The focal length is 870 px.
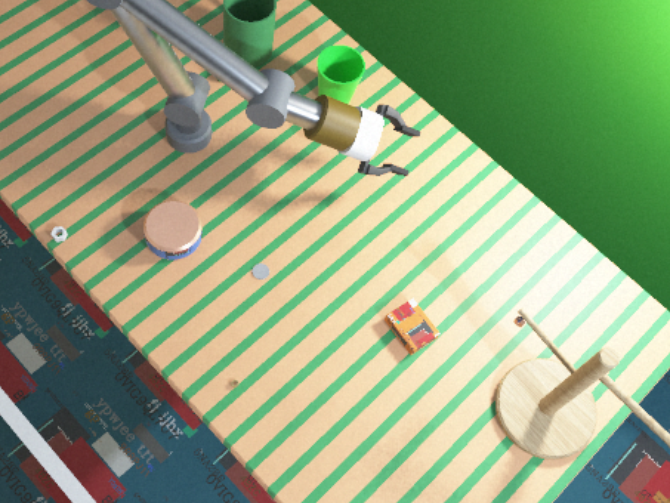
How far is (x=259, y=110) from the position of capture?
3.802ft

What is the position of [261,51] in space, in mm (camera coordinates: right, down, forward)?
(-121, -327, 1408)

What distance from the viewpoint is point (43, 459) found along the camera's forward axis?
3.367 feet

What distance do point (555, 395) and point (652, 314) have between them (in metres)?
0.262

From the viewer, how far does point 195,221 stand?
49.84 inches

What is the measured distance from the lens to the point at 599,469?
2.185m

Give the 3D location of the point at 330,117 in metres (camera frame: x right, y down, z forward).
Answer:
(-0.006, -0.184, 1.190)

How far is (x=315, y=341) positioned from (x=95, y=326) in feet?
3.613

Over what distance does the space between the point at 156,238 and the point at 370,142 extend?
337 mm

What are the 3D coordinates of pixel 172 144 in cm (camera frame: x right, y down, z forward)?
(-25.3, -16.7, 134.2)

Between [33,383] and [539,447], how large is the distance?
4.440 feet

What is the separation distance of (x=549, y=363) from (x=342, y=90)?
516 mm

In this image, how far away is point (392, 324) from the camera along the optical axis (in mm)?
1254

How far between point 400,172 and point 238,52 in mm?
352

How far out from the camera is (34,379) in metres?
2.104

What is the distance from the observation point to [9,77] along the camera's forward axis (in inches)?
54.13

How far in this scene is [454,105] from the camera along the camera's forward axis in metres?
1.788

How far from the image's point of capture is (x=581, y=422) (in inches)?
48.37
